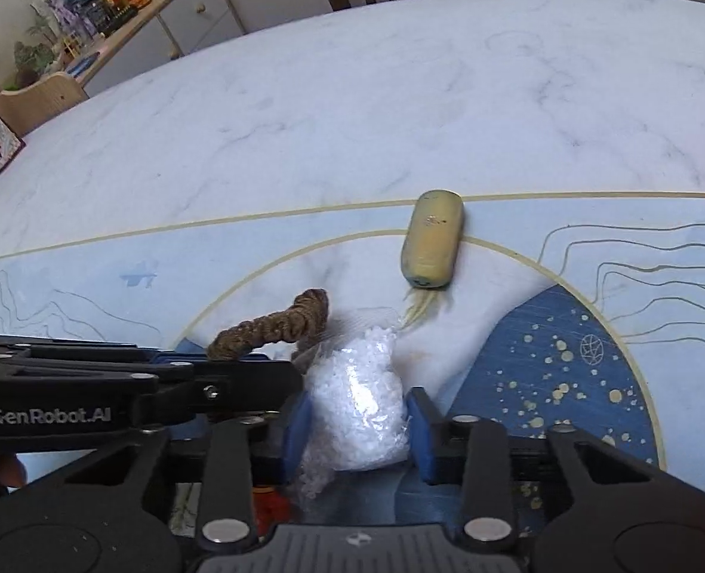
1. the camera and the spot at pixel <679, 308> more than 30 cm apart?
no
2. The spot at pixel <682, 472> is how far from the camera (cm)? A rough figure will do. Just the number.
12
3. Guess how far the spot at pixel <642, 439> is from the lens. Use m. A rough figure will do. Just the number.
0.14
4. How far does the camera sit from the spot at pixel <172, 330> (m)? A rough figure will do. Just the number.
0.24
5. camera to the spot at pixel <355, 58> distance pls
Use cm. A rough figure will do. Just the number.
35
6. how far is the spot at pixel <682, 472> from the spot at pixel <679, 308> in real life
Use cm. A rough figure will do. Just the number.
7
